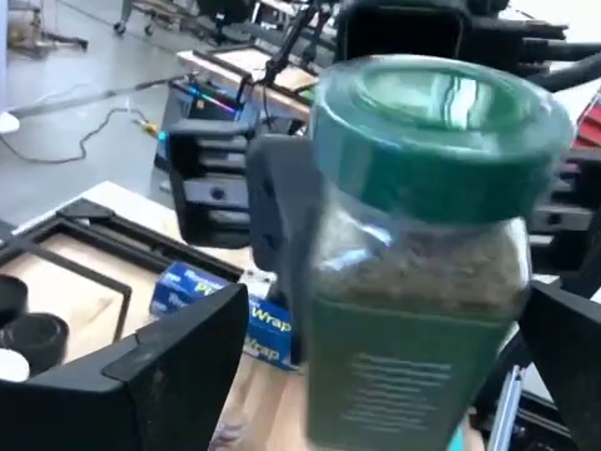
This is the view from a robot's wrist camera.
Q1. What's the spatial distance between the surface at (498,110) and the surface at (185,288), in centimeters? Tell me briefly.
A1. Looks like 54.1 cm.

Q2. I want to know how far the surface at (159,411) is from the camera. Use centimeters. Tell me briefly.
A2. It's about 6.8 cm away.

Q3. The surface at (498,110) — depth, in centimeters? Tell me briefly.
A3. 7.5 cm from the camera.

Q4. Quick one: how much further out is the surface at (547,414) than the surface at (232,130), in centimeters? Tell me briefly.
A4. Roughly 48.1 cm.

Q5. Is it the surface at (155,198) or the surface at (331,127) that's farther from the camera? Tell me briefly.
A5. Looks like the surface at (155,198).

Q6. From where this photo was taken, how far away is the surface at (185,288), in centimeters? Tell me briefly.
A6. About 56.9 cm.

